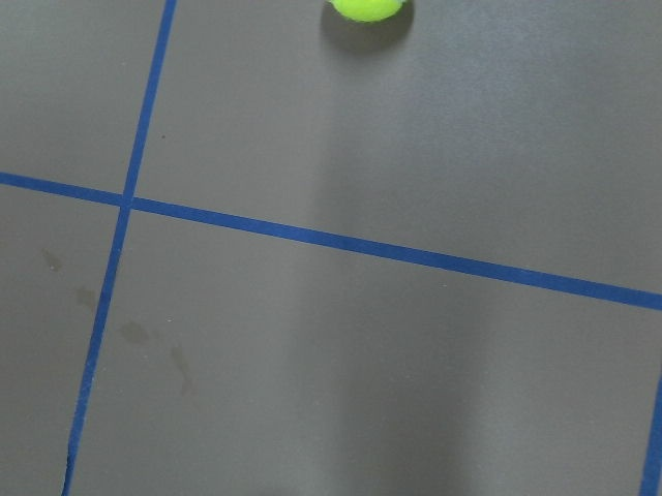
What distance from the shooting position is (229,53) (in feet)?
1.246

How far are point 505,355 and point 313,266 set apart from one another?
146 millimetres

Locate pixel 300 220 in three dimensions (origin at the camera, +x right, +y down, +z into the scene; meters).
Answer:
(-0.023, -0.019, 0.357)

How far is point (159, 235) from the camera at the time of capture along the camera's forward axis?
1.251ft

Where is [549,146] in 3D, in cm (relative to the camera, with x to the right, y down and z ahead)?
(14.8, -6.8, 32.4)

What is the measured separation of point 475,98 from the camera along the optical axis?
13.24 inches

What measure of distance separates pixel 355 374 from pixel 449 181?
0.153 metres

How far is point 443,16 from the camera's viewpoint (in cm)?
34.5

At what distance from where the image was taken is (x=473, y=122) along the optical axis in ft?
1.101

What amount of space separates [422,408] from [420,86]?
22.9cm

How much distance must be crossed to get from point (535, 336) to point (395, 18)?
0.814 ft

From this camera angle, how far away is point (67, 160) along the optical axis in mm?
405

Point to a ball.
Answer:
[366, 9]

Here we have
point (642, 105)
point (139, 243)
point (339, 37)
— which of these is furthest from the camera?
point (139, 243)

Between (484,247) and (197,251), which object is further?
(197,251)

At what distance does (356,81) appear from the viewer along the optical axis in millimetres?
356

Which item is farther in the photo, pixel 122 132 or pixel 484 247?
pixel 122 132

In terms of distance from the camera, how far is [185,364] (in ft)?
1.209
